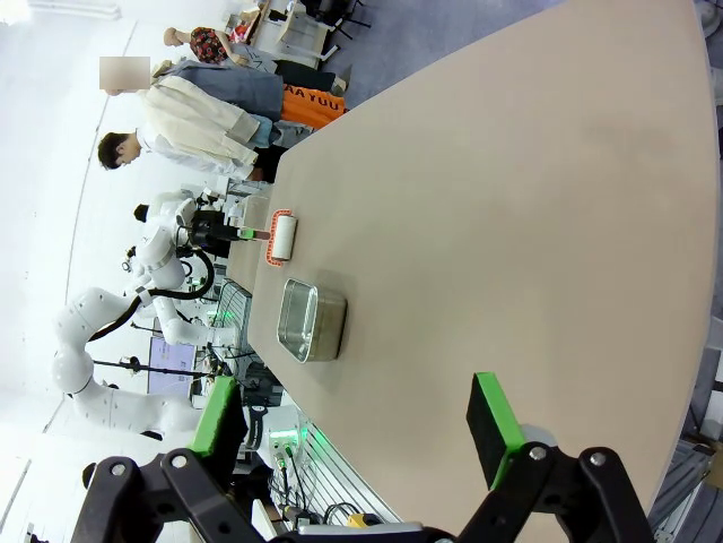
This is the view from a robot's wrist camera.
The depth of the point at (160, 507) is 0.09 metres.
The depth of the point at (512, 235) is 0.37 metres.
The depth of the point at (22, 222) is 3.90 metres.
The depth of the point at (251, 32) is 3.68 metres.
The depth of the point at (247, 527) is 0.07 metres.
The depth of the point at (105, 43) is 3.97 metres.
